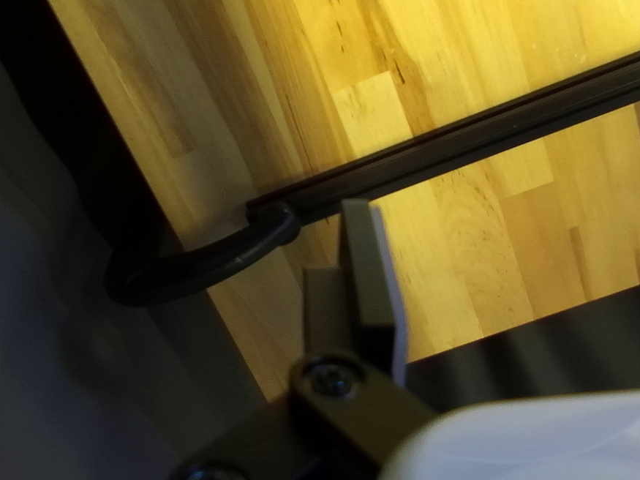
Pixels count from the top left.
Query: Can you measure point 452,115 to point 501,440 in cm? Leave out the unit.
Result: 39
Query: depth of point 465,94
In cm, please. Leave out the unit.
Result: 45
Query: How far does point 379,2 lie from the point of view of this shot in cm? Leave out the unit.
Result: 42
